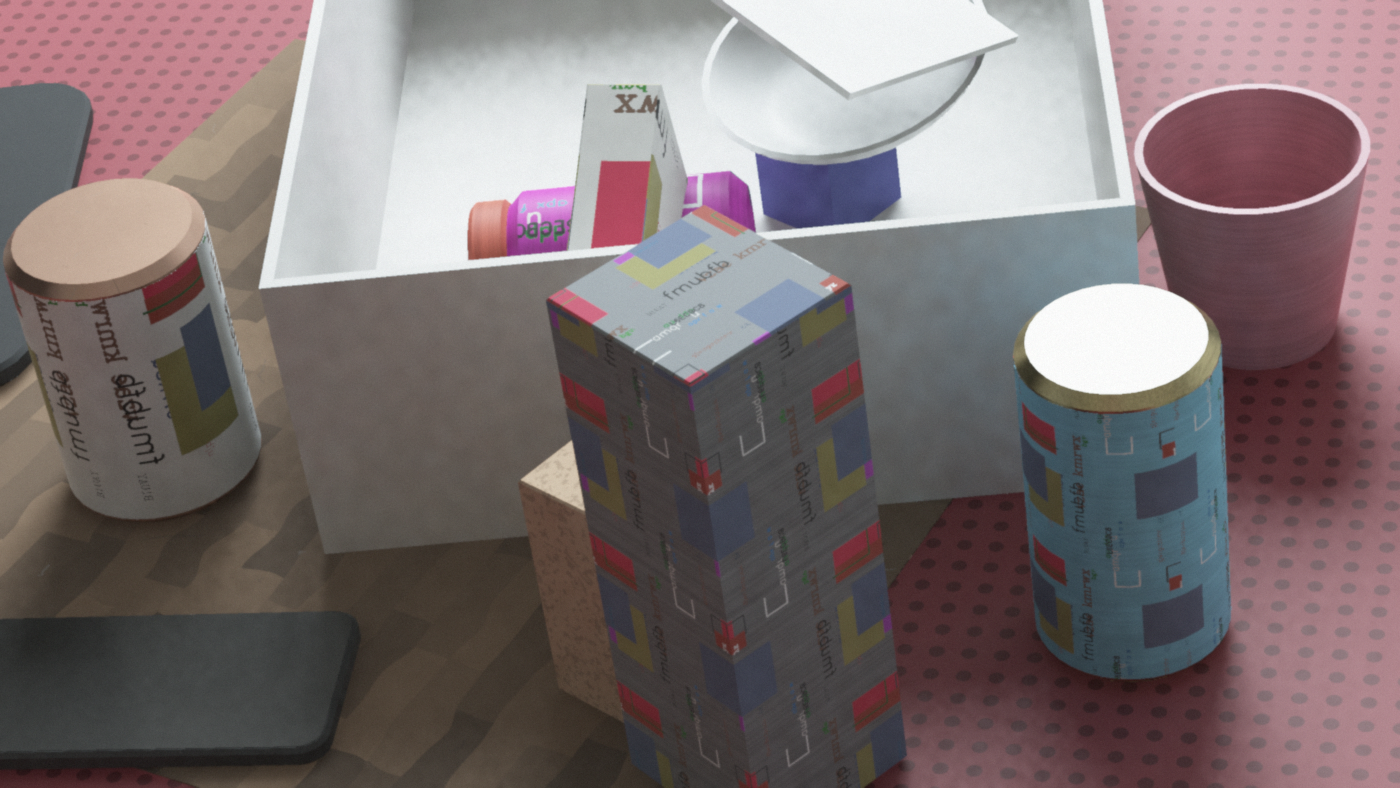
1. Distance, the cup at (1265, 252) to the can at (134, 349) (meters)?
0.41 metres
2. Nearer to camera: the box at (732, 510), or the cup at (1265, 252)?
the box
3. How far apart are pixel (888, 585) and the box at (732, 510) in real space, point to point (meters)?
0.19 metres
